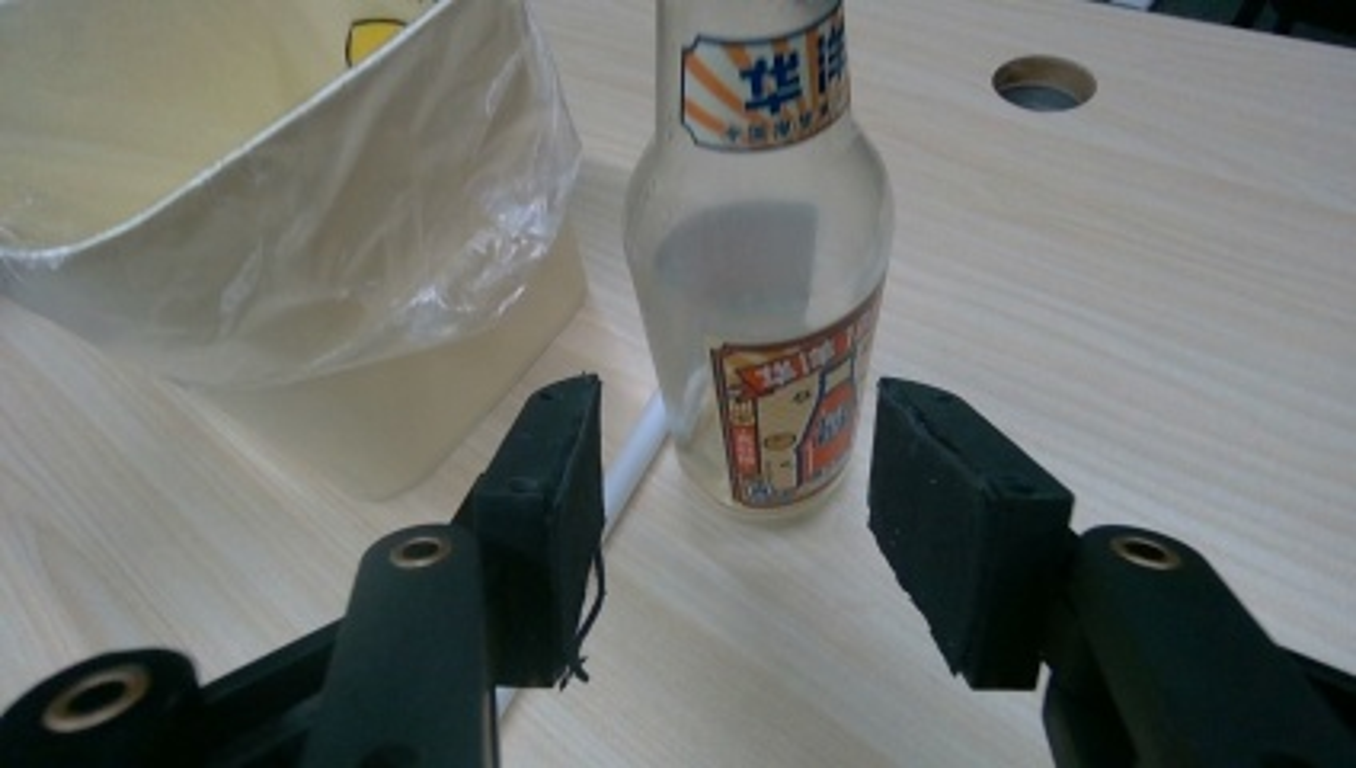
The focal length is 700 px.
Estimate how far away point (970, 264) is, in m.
0.298
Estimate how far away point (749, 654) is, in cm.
22.0
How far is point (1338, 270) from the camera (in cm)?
27.3
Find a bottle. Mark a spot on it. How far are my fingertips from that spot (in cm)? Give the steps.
Where the fingertips would meet: at (731, 424), depth ~ 11.2 cm
Bottle: at (759, 209), depth ~ 13.2 cm
Forward = object depth - fingertip depth = 13.2 - 11.2 = 2.0 cm
Right of the fingertips ~ 0.7 cm
Down from the fingertips ~ -3.9 cm
Distance = sqrt(forward**2 + right**2 + down**2) = sqrt(2.0**2 + 0.7**2 + (-3.9)**2) = 4.4 cm
